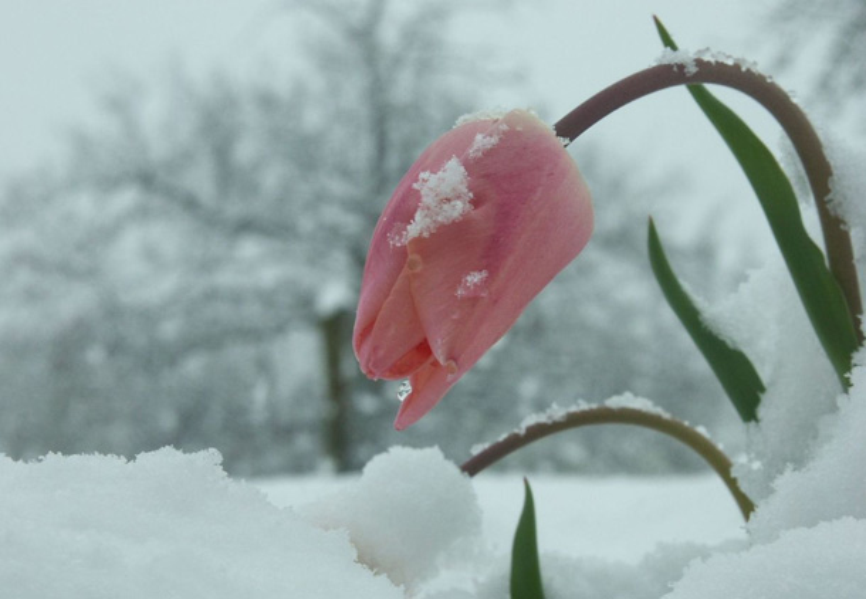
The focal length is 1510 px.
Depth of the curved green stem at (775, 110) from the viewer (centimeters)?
31.6 centimeters, roughly.
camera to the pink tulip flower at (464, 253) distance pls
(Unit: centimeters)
26.6 centimeters from the camera.
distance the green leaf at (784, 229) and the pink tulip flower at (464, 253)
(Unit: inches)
About 3.5 inches apart.
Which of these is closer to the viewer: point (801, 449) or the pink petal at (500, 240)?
The pink petal at (500, 240) is closest.
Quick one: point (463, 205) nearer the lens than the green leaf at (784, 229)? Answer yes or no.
Yes
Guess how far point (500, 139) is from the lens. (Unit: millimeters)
Somewhere near 275 millimeters.
